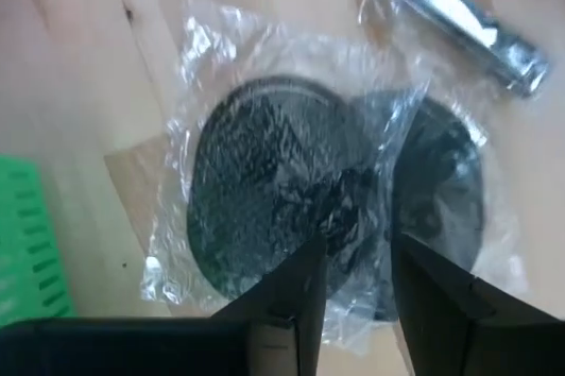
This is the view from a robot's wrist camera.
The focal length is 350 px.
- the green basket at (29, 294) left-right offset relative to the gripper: 11.8 centimetres to the left
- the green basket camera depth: 12.1 centimetres
